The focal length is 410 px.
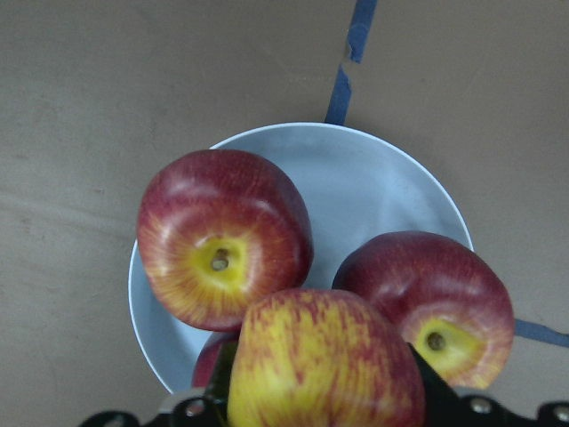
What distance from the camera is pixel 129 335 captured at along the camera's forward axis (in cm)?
24.4

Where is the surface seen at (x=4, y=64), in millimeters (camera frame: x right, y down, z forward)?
(-145, -78, 211)

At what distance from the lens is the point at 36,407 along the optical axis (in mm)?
255

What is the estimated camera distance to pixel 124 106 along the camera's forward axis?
0.216m

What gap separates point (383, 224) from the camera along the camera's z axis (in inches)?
8.76

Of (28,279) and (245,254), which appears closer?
(245,254)

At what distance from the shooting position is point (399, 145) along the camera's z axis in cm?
21.9

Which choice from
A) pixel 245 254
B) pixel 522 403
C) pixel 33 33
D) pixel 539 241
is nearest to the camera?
pixel 245 254

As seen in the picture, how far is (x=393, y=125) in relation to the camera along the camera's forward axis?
0.712 ft

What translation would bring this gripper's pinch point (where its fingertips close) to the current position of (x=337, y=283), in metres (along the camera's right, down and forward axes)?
(0.012, -0.025, 0.036)

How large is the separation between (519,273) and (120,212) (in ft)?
0.748

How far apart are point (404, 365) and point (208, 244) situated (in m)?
0.082

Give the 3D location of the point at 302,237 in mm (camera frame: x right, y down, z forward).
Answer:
(7, 9, 165)

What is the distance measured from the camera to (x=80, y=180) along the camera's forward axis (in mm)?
224

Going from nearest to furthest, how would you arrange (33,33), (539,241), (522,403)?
(33,33) → (539,241) → (522,403)

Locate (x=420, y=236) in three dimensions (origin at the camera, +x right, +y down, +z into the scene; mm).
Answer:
(61, 10, 187)

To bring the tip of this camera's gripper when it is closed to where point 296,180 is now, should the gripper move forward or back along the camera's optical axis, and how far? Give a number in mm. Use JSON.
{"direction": "forward", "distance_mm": 57}

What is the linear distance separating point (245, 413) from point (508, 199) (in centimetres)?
18.8

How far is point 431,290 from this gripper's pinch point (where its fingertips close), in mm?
54

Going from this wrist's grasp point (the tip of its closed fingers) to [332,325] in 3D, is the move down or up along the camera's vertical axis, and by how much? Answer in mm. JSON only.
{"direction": "up", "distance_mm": 27}

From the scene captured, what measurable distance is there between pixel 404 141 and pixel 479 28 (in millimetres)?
66

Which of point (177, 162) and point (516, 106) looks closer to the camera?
point (177, 162)

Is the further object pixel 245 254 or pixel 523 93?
pixel 523 93

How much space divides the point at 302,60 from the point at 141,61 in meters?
0.082

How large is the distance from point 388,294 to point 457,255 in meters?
0.034

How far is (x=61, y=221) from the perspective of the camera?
229 mm

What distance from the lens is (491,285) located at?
16.9 centimetres
